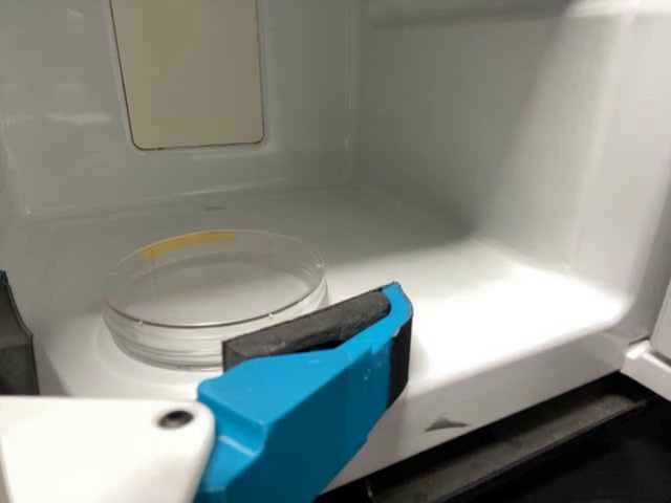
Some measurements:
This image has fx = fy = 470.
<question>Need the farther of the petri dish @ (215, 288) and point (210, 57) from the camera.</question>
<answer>Point (210, 57), it's more distant.</answer>
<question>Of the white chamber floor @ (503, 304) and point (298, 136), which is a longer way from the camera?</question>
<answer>Point (298, 136) is the farther one.</answer>
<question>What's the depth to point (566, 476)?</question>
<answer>Maybe 0.212 m.</answer>
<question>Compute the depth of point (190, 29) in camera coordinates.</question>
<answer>Estimated at 0.334 m.</answer>
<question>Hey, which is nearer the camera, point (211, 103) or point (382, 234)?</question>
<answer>Point (382, 234) is closer.</answer>
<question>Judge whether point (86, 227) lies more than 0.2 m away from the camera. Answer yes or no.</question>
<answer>Yes</answer>
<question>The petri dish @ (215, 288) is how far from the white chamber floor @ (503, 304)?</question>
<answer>The distance is about 0.135 m.</answer>
